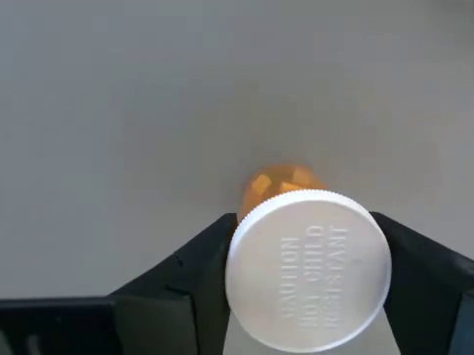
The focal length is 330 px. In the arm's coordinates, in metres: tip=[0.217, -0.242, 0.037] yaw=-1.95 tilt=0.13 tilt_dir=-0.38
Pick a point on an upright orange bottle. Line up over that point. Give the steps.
Upright orange bottle: at (308, 268)
Where the gripper would land: (311, 232)
Offset right in the image ≈ -0.004 m
Offset up in the image ≈ 0.003 m
Image right, in the arm's axes = (cos(yaw), sin(yaw)) = (cos(-1.95), sin(-1.95)) = (-0.370, -0.929)
Image up, in the arm's axes = (-sin(yaw), cos(yaw)) = (0.929, -0.370)
Move = offset right × image right + offset up × image up = -0.004 × (-0.370, -0.929) + 0.003 × (0.929, -0.370) = (0.004, 0.003) m
New position = tip + move = (0.217, -0.242) + (0.004, 0.003) = (0.221, -0.239) m
Length of the move = √(0.004² + 0.003²) = 0.005 m
Already lined up (within 0.02 m)? 0.005 < 0.02, so yes
